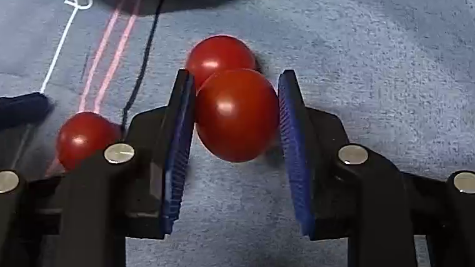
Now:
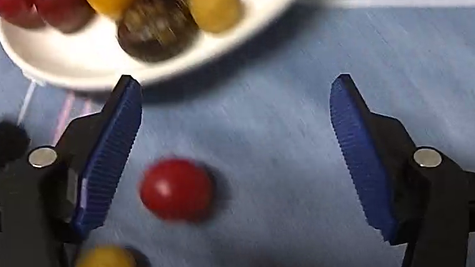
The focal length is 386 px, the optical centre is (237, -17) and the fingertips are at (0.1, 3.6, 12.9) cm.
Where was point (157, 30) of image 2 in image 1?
out of view
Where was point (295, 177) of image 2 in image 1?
[335, 53]
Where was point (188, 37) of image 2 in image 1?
out of view
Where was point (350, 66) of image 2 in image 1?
out of view
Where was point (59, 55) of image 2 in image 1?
out of view
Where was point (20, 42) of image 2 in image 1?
out of view
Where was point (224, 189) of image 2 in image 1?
[266, 71]
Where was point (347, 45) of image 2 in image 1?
out of view
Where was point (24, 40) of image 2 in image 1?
out of view
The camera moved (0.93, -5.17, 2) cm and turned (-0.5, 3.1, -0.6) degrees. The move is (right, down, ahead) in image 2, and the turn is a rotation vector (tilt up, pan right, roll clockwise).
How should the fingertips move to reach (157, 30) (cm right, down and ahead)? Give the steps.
In image 1: out of view, so can't triangulate
Depth by eye ≈ 18.8 cm
Right of the camera = (x - centre x) · depth / focal length = (157 - 237) · 18.8 / 386 = -3.9 cm
Down from the camera = (y - centre y) · depth / focal length = (30 - (-17)) · 18.8 / 386 = 2.3 cm
Offset = (right, down, depth) - fingertips = (-3.9, 2.3, 18.8) - (0.1, 3.6, 12.9) = (-4.0, -1.3, 5.9) cm
Between the fingers? no
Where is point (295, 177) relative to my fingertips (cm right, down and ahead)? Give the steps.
In image 1: (335, 53)
Lens distortion: too large to triangulate
Depth by eye ≈ 14.7 cm
Right of the camera ≈ 2.5 cm
Down from the camera ≈ 8.2 cm
Offset = (right, down, depth) - fingertips = (2.5, 8.2, 14.7) - (0.1, 3.6, 12.9) = (2.4, 4.6, 1.8) cm
Between the fingers? no
